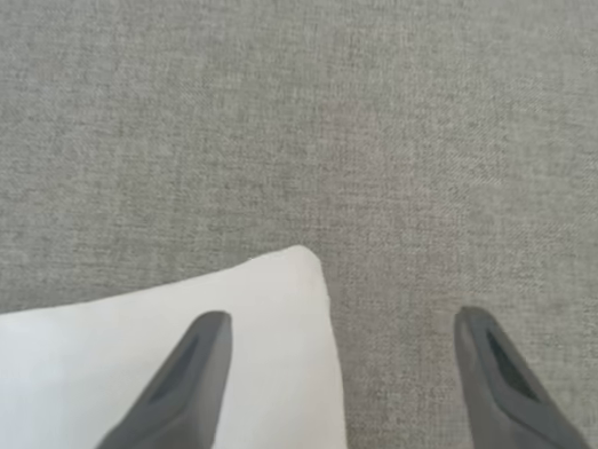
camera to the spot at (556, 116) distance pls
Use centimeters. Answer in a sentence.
The camera depth at the spot at (556, 116) is 16.3 cm.
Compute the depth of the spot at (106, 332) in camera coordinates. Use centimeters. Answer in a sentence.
The spot at (106, 332) lies at roughly 13.8 cm from the camera.
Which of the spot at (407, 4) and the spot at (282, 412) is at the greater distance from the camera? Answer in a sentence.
In terms of distance to the camera, between the spot at (407, 4) and the spot at (282, 412) the larger belongs to the spot at (407, 4).
